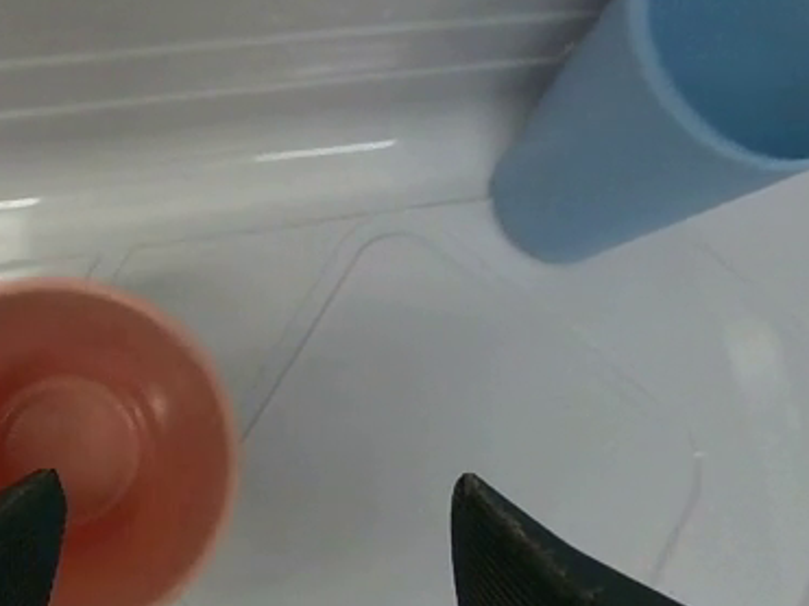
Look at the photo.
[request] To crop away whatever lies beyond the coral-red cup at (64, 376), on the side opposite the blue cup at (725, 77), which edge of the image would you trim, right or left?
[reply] left
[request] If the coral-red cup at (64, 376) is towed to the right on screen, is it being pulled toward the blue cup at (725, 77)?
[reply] yes
